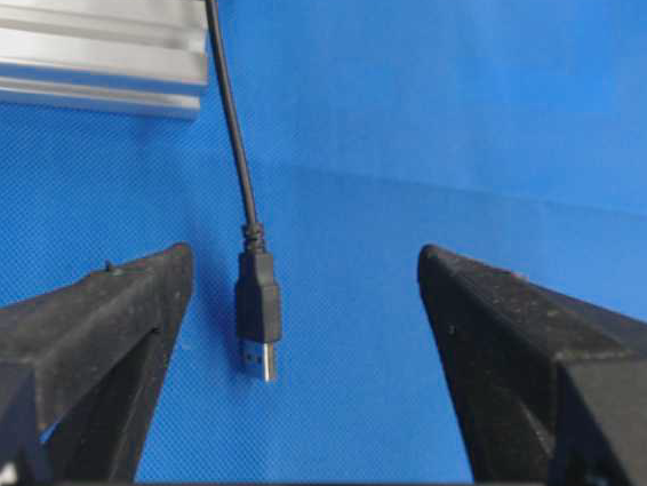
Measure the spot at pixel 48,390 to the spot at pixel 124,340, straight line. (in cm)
About 2.8 cm.
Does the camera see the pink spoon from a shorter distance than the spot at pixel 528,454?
I'd need a view that shows the pink spoon, and this one doesn't.
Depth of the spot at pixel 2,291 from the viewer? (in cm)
The depth is 21.3 cm.
